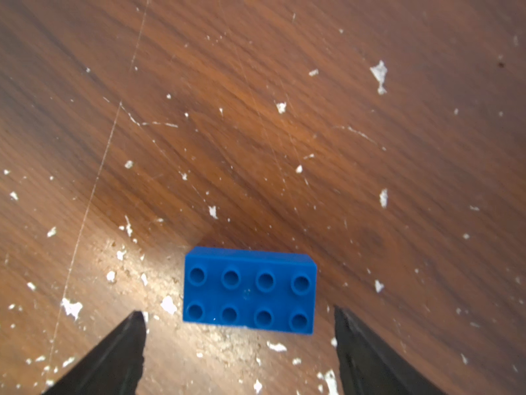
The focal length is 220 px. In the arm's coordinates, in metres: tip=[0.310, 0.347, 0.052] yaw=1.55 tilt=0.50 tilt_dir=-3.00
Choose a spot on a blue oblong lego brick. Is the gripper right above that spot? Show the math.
Blue oblong lego brick: at (248, 290)
Spot straight below the gripper: (236, 317)
Gap right in the image ~ 0.006 m
Gap up in the image ~ 0.011 m
Image right, in the arm's axes = (cos(yaw), sin(yaw)) = (cos(1.55), sin(1.55)) = (0.021, 1.000)
Image up, in the arm's axes = (-sin(yaw), cos(yaw)) = (-1.000, 0.021)
Move = gap right * image right + gap up * image up = 0.006 * (0.021, 1.000) + 0.011 * (-1.000, 0.021) = (-0.011, 0.006) m
Goal = tip + move = (0.310, 0.347) + (-0.011, 0.006) = (0.299, 0.353) m
Length of the move = sqrt((-0.011)**2 + 0.006**2) = 0.013 m
Lined up (within 0.02 m)? 0.013 < 0.02, so yes
